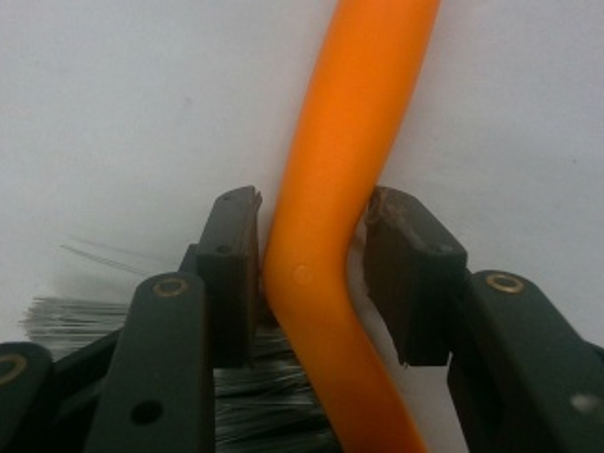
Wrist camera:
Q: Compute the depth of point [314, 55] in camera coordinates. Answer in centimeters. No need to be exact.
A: 11 centimeters.
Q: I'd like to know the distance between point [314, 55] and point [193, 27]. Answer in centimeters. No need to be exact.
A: 4 centimeters.
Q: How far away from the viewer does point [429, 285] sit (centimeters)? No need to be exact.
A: 7 centimeters.
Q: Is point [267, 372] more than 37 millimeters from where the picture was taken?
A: Yes.
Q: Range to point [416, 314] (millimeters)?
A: 76 millimeters.
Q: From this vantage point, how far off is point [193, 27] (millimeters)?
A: 114 millimeters.
